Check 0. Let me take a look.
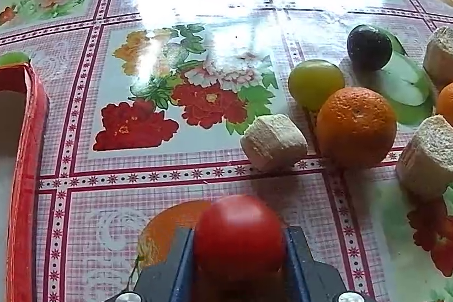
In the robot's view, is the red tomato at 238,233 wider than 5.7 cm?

No.

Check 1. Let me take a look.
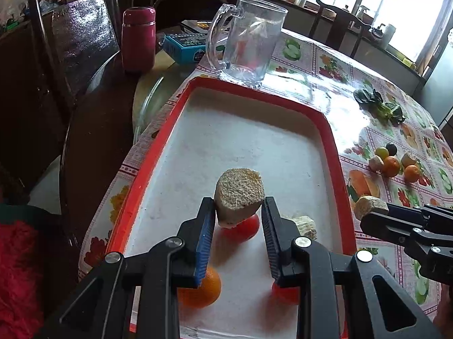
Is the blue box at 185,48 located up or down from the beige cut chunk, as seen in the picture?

Up.

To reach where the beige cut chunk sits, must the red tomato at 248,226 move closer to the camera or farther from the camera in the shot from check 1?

Closer.

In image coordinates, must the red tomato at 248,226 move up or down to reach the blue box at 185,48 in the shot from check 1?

Up.

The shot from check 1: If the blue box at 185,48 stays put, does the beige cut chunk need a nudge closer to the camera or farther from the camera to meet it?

Farther.

